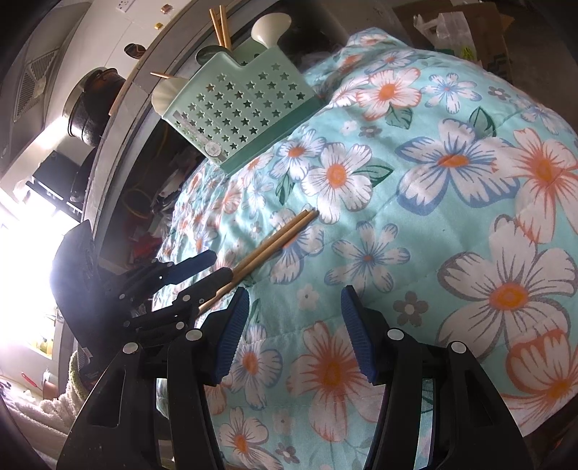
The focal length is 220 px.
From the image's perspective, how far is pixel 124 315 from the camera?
0.142 metres

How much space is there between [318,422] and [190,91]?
334 mm

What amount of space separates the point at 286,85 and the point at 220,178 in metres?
0.187

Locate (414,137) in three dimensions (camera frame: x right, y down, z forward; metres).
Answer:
(0.078, -0.065, 0.120)

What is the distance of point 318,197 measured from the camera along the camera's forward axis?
166mm

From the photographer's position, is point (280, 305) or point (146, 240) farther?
point (146, 240)

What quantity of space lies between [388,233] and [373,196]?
0.089 ft

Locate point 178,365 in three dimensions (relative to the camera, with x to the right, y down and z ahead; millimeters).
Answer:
(-39, 43, 58)

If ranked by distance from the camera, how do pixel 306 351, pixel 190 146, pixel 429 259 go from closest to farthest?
1. pixel 429 259
2. pixel 306 351
3. pixel 190 146

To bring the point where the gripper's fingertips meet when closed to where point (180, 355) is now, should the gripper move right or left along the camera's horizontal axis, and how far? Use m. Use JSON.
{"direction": "left", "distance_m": 0.042}

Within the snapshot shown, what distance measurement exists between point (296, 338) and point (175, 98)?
0.297 metres

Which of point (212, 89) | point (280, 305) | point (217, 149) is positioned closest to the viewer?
point (280, 305)

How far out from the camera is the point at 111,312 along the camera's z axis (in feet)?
0.447

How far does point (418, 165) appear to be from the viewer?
0.111 m

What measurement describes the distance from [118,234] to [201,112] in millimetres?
1139

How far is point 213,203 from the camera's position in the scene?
302mm

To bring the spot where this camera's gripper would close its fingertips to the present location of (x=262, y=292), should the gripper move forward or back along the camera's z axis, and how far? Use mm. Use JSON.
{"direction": "forward", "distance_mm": 41}

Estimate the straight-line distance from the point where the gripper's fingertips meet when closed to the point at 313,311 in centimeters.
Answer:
1.5

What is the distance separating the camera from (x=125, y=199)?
3.328 ft

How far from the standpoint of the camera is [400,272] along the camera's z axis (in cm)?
10.5

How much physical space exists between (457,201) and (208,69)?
0.270 m

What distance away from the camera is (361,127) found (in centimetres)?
15.6

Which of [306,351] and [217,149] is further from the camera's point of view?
[217,149]

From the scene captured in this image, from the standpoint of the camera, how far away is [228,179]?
12.63 inches

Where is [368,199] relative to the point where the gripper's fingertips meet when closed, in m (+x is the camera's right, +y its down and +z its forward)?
(0.045, -0.061, 0.004)

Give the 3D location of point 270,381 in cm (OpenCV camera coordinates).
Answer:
(-1.7, 9.6, 12.6)

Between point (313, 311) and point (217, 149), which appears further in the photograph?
point (217, 149)
